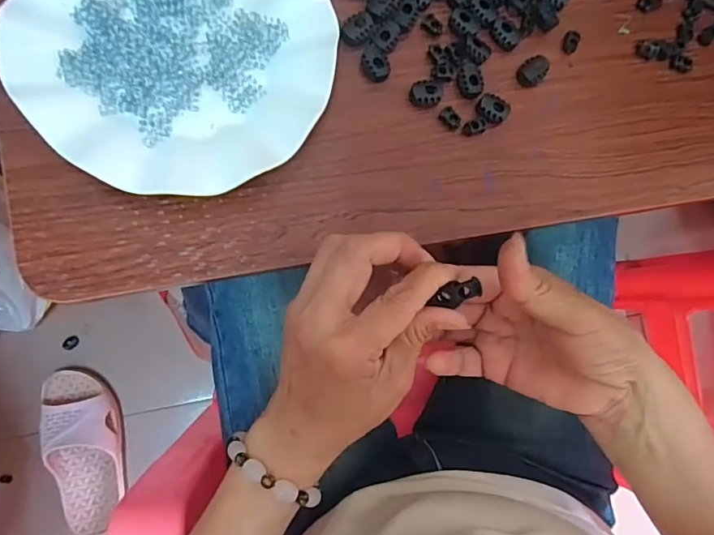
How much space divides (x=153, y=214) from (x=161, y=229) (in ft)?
0.04

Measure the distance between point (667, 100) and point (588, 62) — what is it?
0.220ft

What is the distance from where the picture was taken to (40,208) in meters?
0.30

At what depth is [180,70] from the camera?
0.32 meters

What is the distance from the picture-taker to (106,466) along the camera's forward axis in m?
0.73

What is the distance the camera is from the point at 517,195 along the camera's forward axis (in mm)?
349

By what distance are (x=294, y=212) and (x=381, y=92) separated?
10.3 cm

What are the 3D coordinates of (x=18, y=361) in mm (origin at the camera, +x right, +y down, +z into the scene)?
(-501, 140, 731)

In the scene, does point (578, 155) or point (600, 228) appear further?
point (600, 228)

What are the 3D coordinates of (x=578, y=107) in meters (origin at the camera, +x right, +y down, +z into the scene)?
(0.160, -0.114, 0.367)

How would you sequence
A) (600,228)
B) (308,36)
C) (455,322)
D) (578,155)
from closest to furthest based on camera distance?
(455,322) < (308,36) < (578,155) < (600,228)

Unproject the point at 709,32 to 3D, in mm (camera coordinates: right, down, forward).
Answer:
(264, -175, 385)

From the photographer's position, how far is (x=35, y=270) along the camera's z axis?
0.29 metres

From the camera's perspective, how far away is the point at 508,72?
1.180 feet

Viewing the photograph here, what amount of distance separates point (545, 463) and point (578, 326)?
240 mm

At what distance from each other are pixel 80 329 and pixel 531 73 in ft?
2.34

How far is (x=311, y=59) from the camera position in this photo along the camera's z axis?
322 millimetres

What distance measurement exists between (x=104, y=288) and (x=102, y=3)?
0.564ft

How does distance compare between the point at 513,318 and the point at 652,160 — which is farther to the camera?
the point at 652,160

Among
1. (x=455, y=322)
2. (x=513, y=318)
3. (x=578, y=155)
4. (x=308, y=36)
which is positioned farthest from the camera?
(x=578, y=155)

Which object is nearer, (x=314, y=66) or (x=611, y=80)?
(x=314, y=66)

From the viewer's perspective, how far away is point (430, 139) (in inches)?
13.65

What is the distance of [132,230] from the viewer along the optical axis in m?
0.31
